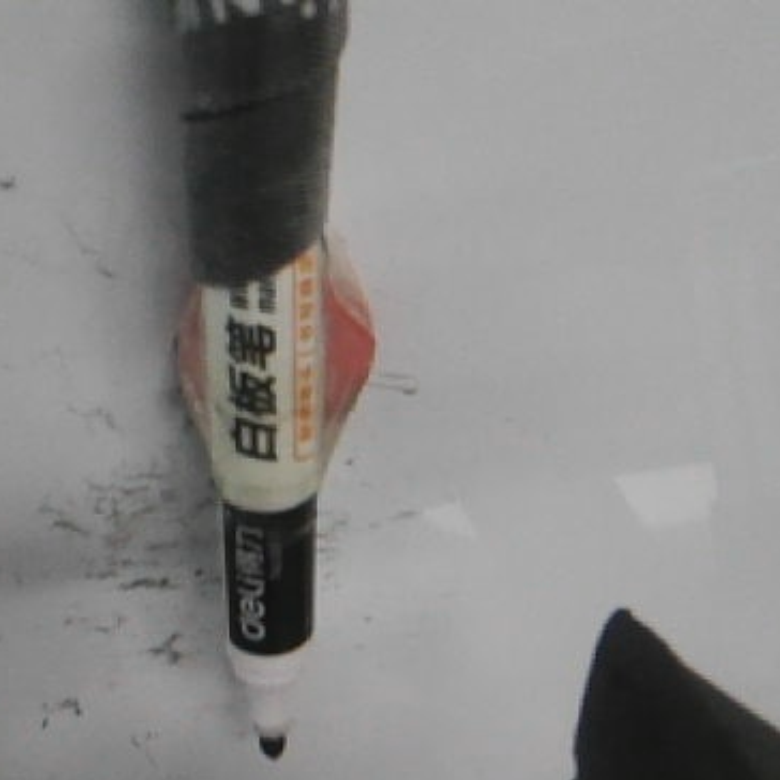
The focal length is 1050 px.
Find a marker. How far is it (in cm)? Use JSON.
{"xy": [275, 333], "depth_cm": 13.5}
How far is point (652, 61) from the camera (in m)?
0.15
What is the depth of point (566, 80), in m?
0.15
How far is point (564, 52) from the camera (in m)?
0.14
